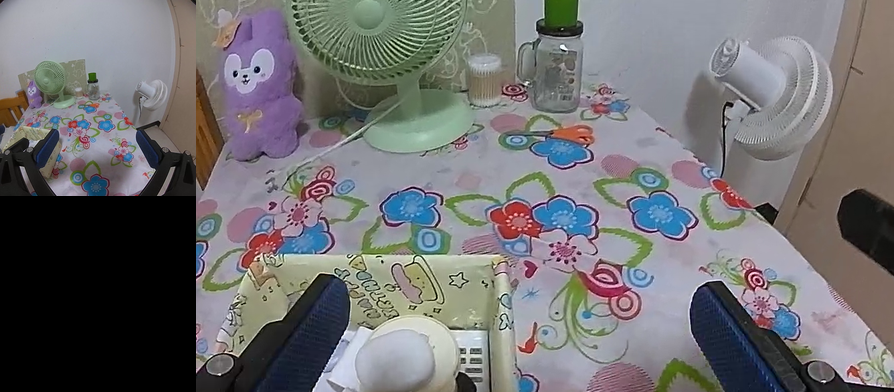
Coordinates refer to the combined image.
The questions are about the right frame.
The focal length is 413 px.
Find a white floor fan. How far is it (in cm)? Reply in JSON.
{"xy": [774, 95], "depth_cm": 72.9}
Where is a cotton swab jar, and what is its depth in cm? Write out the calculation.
Position in the image: (485, 81)
Opposite edges: (484, 54), (484, 106)
Size in pixels = 106 − 54 = 52 px
Actual size ≈ 8.7 cm
Distance = focal length × actual size ÷ size in pixels = 413 × 8.7 ÷ 52 = 69.1 cm
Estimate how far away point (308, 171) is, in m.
0.52
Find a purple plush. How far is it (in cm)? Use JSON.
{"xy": [259, 88], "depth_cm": 50.5}
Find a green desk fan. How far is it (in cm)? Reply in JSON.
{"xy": [386, 35], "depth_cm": 42.6}
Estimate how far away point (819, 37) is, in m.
0.97
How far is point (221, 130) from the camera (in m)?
0.59
